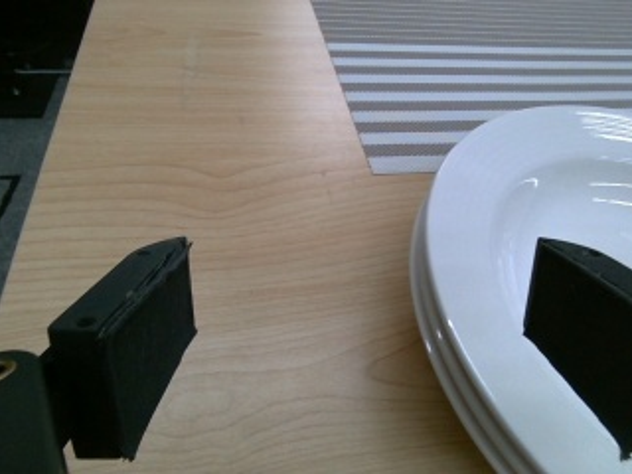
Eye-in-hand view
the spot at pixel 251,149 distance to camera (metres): 0.25
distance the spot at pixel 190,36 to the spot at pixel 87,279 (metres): 0.22
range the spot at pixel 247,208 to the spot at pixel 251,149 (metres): 0.05
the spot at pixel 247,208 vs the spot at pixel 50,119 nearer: spot at pixel 247,208
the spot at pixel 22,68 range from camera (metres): 1.26
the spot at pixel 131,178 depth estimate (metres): 0.23
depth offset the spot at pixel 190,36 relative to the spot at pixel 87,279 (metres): 0.13
